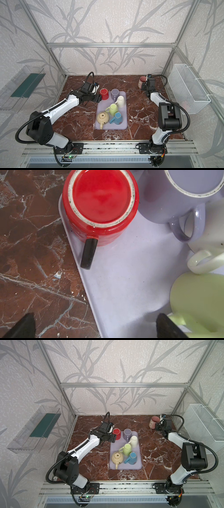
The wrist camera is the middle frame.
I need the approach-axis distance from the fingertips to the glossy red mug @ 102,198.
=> 94 millimeters
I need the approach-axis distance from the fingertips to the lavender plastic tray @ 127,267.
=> 125 millimeters
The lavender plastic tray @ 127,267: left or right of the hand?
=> right
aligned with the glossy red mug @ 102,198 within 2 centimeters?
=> nope
